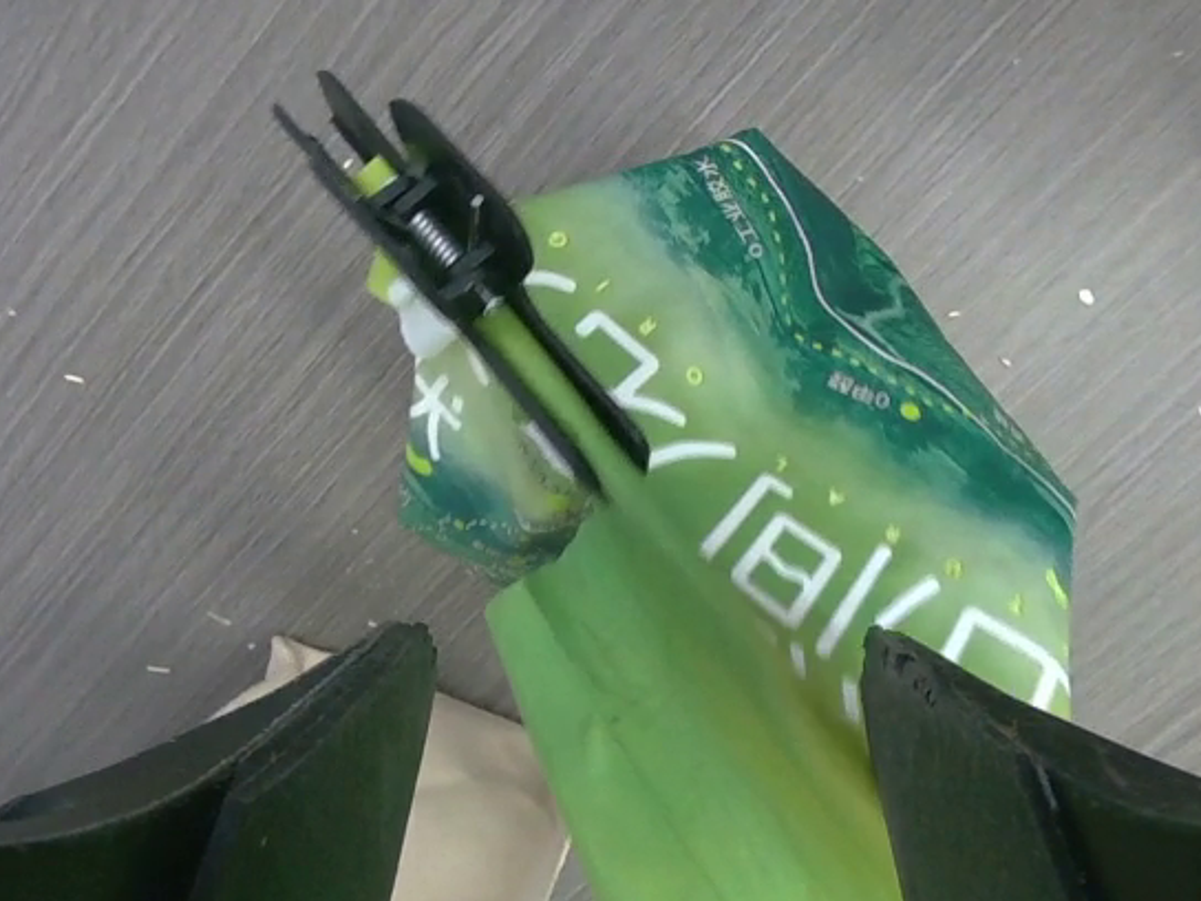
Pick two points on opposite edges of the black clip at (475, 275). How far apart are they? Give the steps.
Real size ≈ 2.0 cm
Edge pixels: (438, 308), (525, 232)
Size in pixels = √((525 − 438)² + (308 − 232)²) = 116 px
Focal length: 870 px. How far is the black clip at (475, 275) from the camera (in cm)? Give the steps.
Depth = focal length × real size / size in pixels = 870 × 2.0 / 116 = 15.0 cm
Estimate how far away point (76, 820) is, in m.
0.07
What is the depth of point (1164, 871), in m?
0.06
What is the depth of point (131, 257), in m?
0.33
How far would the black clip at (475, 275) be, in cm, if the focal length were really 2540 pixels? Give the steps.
Depth = focal length × real size / size in pixels = 2540 × 2.0 / 116 = 43.8 cm
